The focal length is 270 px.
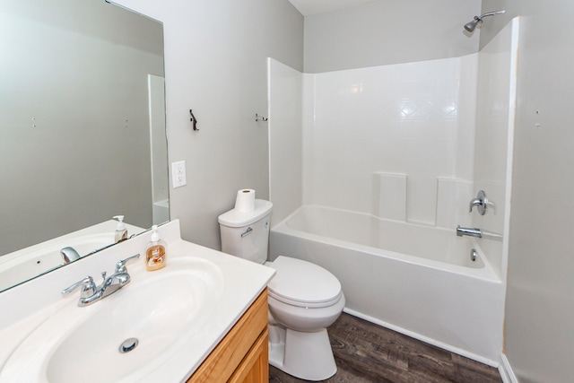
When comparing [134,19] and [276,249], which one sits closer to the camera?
[134,19]

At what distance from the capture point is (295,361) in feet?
4.91

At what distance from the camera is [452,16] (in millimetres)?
2025

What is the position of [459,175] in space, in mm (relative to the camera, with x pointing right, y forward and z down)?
(1393, 2156, -130)

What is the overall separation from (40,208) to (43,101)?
0.33 metres

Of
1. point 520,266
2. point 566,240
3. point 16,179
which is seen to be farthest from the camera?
point 520,266

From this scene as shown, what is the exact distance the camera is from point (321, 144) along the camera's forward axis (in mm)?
2660

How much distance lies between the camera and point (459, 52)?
2047 mm

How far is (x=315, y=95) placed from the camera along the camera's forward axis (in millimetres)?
2623

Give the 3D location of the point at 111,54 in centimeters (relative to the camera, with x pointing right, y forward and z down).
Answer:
(-66, 100, -51)

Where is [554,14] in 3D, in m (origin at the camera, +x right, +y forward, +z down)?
(1.04, 1.03, -0.68)

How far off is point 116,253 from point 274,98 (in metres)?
1.53

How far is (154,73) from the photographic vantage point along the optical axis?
1.14 meters

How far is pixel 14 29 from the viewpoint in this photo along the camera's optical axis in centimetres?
76

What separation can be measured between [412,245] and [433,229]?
0.22 meters

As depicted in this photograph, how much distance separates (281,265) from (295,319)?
1.15 feet

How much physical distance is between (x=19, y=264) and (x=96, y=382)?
0.42 meters

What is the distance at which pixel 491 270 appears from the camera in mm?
1558

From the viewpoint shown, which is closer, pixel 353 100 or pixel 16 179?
pixel 16 179

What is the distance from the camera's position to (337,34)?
95.6 inches

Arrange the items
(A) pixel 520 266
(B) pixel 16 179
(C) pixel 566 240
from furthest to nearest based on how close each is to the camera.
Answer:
(A) pixel 520 266, (C) pixel 566 240, (B) pixel 16 179

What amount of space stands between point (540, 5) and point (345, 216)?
187 cm

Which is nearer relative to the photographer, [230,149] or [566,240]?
[566,240]
